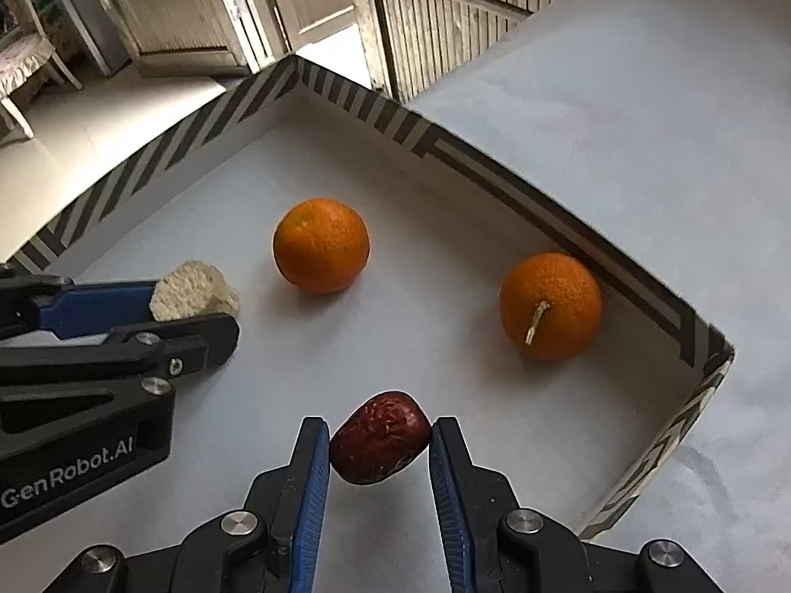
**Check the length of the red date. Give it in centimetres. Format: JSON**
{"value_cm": 2.7}

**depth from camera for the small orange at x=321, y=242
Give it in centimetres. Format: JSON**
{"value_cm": 15.3}

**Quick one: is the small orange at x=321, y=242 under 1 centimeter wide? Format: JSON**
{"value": false}

